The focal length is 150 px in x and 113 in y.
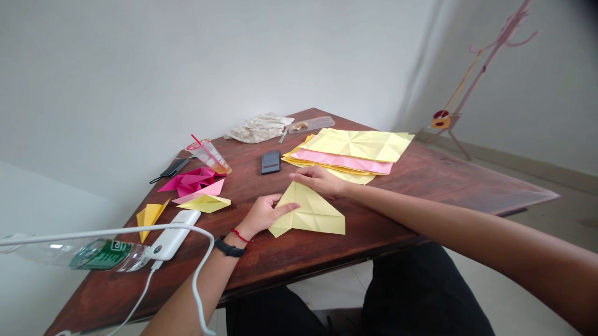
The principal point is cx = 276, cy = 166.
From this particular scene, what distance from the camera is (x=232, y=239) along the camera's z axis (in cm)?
27.1

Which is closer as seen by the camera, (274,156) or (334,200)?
(334,200)

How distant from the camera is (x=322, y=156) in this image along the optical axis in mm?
471

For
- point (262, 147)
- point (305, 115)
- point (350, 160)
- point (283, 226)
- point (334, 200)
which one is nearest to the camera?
point (283, 226)

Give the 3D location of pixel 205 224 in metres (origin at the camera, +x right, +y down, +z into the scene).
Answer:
(-0.190, 0.206, 0.393)

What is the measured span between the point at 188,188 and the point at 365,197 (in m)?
0.536

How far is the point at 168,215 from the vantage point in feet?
1.580

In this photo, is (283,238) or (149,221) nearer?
(283,238)

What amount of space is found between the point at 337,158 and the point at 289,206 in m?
0.254

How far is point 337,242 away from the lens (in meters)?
0.276

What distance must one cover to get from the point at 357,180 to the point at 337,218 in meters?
0.153

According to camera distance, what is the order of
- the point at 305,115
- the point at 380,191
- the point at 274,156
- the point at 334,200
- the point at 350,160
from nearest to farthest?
1. the point at 380,191
2. the point at 334,200
3. the point at 350,160
4. the point at 274,156
5. the point at 305,115

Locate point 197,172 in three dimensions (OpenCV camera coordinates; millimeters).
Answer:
(-323, 26, 595)

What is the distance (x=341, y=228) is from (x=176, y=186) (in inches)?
23.55

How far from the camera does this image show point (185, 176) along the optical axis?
0.545m

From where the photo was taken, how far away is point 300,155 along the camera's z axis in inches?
20.04

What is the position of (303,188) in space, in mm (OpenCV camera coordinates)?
(60, 62, 320)

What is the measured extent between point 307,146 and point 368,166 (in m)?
0.219

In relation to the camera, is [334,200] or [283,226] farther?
[334,200]

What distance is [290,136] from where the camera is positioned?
2.323 ft

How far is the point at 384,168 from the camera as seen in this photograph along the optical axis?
0.376 m

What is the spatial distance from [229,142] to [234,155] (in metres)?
0.196

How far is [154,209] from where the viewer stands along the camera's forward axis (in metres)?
0.474
